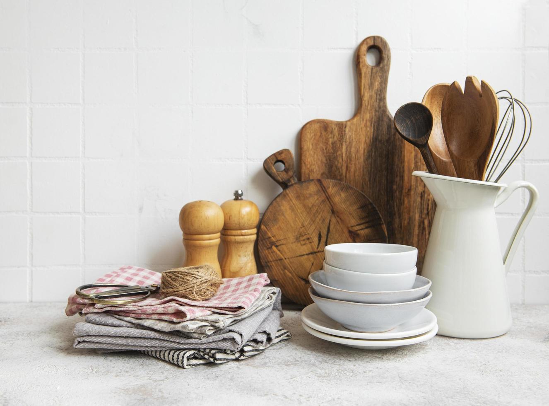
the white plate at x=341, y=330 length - 19 centimetres.
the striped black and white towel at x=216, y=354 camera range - 90 centimetres.
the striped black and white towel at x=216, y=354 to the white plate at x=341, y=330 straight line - 18 centimetres.
